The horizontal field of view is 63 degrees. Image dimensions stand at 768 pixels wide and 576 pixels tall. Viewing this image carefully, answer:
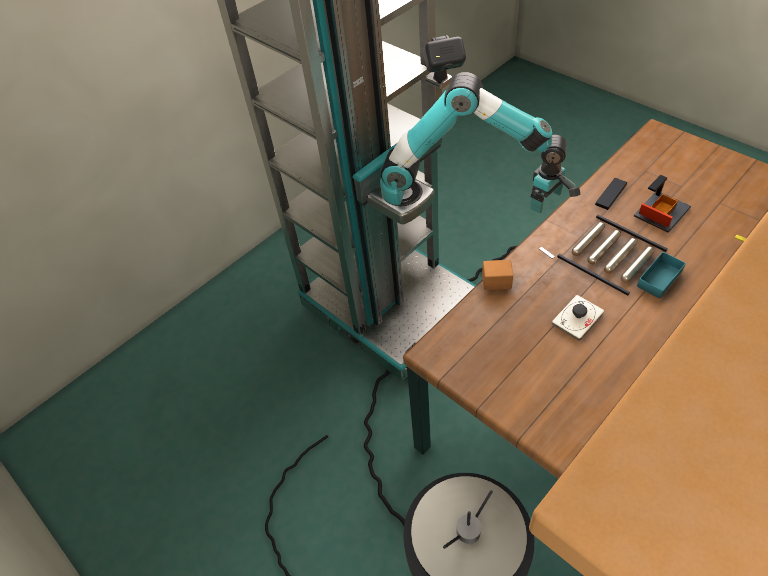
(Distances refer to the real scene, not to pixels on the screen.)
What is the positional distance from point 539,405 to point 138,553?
5.246ft

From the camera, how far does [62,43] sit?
2082mm

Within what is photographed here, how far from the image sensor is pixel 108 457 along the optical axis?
8.455 feet

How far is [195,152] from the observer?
2.702 meters

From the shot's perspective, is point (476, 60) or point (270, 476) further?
point (476, 60)

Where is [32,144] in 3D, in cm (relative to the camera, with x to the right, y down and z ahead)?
(-122.0, -49.8, 217.5)

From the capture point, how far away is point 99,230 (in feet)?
8.347

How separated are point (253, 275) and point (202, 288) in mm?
259

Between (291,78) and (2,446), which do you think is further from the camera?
(2,446)

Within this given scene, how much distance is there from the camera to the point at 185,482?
2482mm

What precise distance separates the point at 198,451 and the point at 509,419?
1418mm

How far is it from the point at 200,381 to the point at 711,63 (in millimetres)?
3098

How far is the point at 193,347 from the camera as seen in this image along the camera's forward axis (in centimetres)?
290.0

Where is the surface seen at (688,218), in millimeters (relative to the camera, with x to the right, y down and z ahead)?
(1048, -239, 2156)

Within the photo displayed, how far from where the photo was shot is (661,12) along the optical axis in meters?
3.386

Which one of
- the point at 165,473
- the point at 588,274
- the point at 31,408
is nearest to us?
the point at 588,274

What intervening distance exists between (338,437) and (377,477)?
243 millimetres

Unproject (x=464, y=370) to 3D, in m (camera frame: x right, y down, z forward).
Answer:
(0.236, 0.242, 1.840)

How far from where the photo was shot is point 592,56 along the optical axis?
3.842m

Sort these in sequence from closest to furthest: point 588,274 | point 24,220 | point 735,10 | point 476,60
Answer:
point 588,274, point 24,220, point 735,10, point 476,60

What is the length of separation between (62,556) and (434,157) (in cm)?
201.8

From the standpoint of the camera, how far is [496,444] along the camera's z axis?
8.144ft

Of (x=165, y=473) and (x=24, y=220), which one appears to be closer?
(x=24, y=220)
